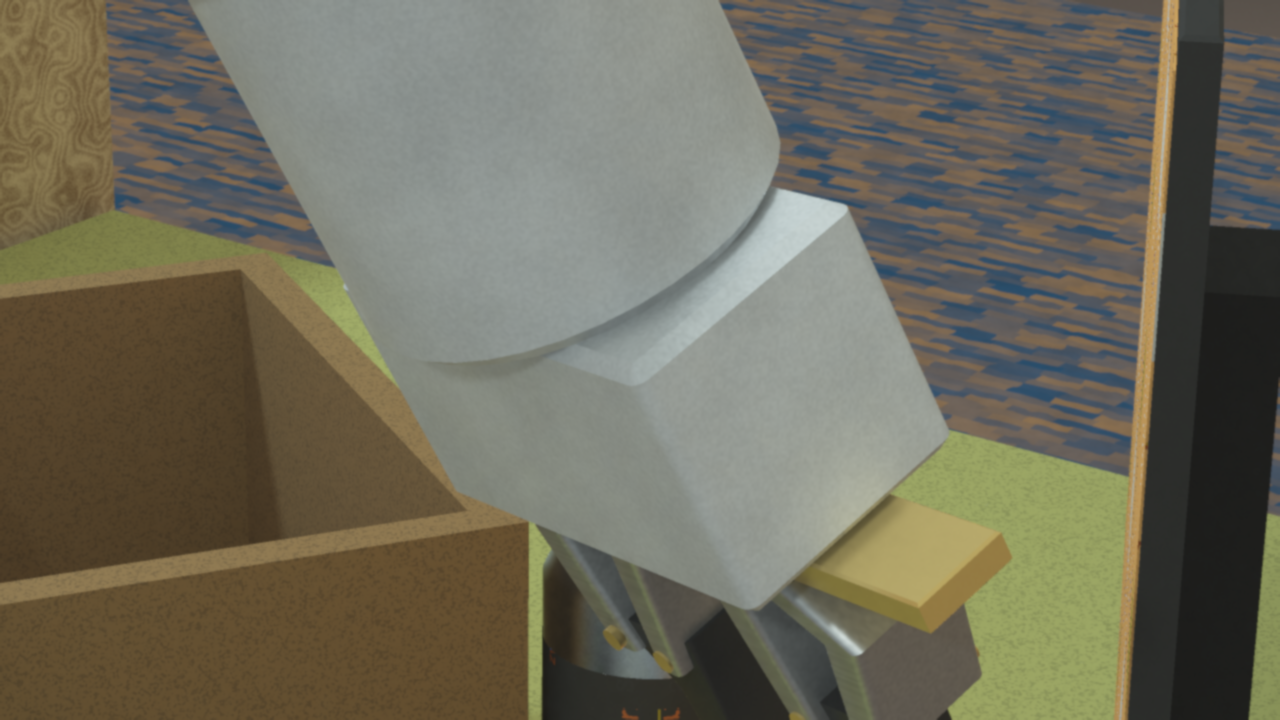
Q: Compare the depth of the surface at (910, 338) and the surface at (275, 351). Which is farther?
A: The surface at (910, 338).
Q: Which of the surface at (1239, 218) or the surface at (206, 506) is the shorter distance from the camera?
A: The surface at (206, 506).
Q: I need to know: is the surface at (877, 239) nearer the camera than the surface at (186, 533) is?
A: Nope.
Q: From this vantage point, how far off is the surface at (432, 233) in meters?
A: Roughly 0.48m.
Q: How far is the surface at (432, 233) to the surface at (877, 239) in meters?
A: Roughly 4.05m.
